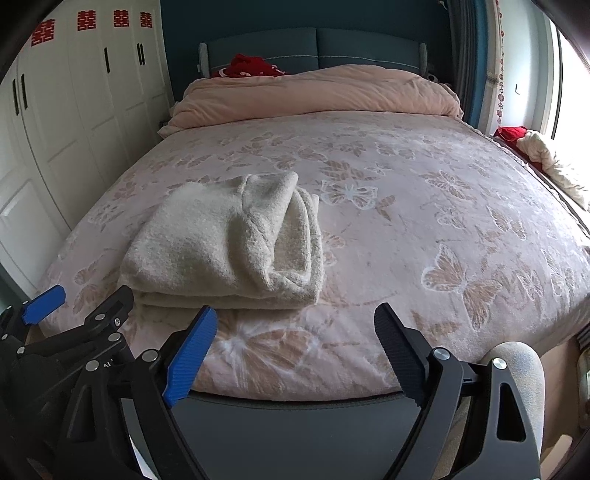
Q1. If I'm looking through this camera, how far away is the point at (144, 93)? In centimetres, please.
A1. 120.9 centimetres

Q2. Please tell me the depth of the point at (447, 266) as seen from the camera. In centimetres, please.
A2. 27.3 centimetres

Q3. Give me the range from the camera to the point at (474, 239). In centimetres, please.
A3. 30.2 centimetres

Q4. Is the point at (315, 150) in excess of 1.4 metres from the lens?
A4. No

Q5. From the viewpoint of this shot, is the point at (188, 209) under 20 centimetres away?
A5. No

